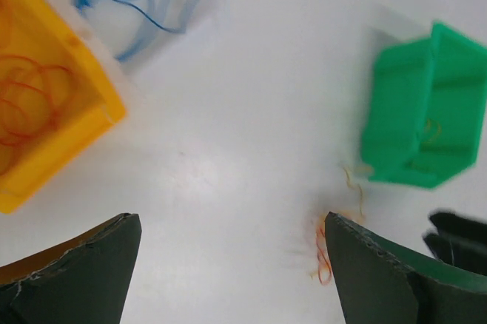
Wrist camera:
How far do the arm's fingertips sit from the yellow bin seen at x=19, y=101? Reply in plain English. Distance from the fingertips to the yellow bin seen at x=19, y=101: 8.6in.
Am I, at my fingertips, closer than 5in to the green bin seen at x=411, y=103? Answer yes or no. no
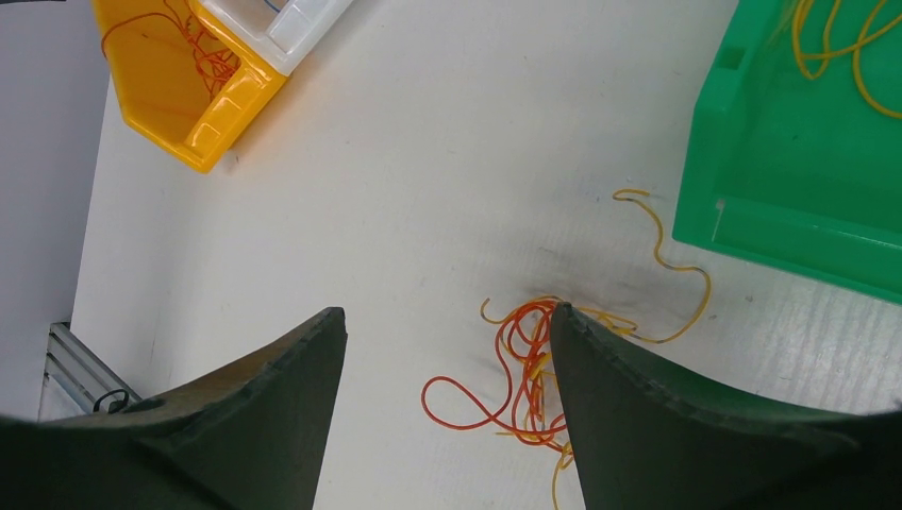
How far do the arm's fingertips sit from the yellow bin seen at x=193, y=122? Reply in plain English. Distance from the fingertips to the yellow bin seen at x=193, y=122: 13.6in.
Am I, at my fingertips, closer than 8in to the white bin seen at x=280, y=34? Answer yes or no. no
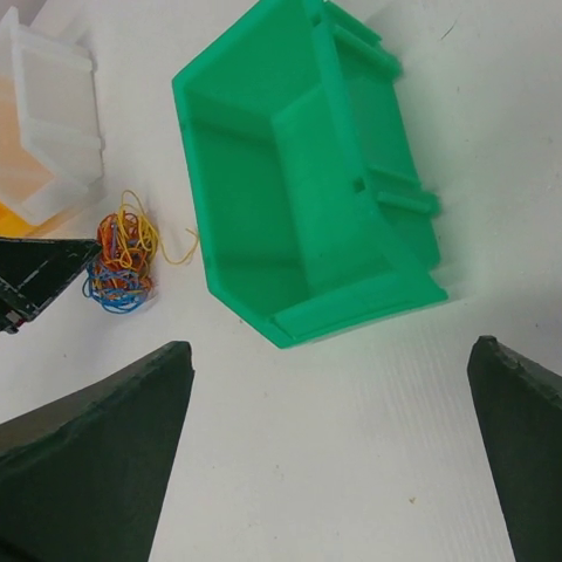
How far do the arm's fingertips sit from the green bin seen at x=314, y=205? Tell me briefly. Distance from the fingertips to the green bin: 8.3in.
